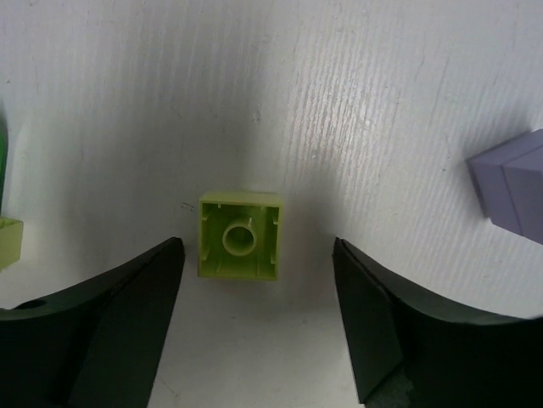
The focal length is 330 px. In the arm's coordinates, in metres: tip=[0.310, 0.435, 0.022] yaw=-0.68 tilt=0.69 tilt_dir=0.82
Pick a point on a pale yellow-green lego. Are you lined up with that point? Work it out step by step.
Pale yellow-green lego: pixel (240, 235)
Where the gripper would land if lowered straight down: (257, 246)
Gap right in the image ≈ -0.007 m
Gap up in the image ≈ 0.009 m
Image right, in the arm's axes = (cos(yaw), sin(yaw)) = (cos(-0.68), sin(-0.68)) = (0.778, -0.629)
Image up, in the arm's axes = (-sin(yaw), cos(yaw)) = (0.629, 0.778)
Move = gap right × image right + gap up × image up = -0.007 × (0.778, -0.629) + 0.009 × (0.629, 0.778) = (0.000, 0.011) m
Target = tip + move = (0.310, 0.435) + (0.000, 0.011) = (0.310, 0.446) m
Length of the move = √(0.000² + 0.011²) = 0.011 m
Lined up (within 0.02 m)? 0.011 < 0.02, so yes
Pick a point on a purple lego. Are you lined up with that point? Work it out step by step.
Purple lego: pixel (513, 183)
Where the gripper would land if lowered straight down: (257, 246)
Gap right in the image ≈ 0.093 m
Gap up in the image ≈ 0.031 m
Image right, in the arm's axes = (cos(yaw), sin(yaw)) = (cos(-0.68), sin(-0.68)) = (0.778, -0.629)
Image up, in the arm's axes = (-sin(yaw), cos(yaw)) = (0.629, 0.778)
Move = gap right × image right + gap up × image up = 0.093 × (0.778, -0.629) + 0.031 × (0.629, 0.778) = (0.092, -0.034) m
Target = tip + move = (0.310, 0.435) + (0.092, -0.034) = (0.402, 0.401) m
Length of the move = √(0.092² + (-0.034)²) = 0.098 m
Lined up (within 0.02 m)? 0.098 ≥ 0.02, so no
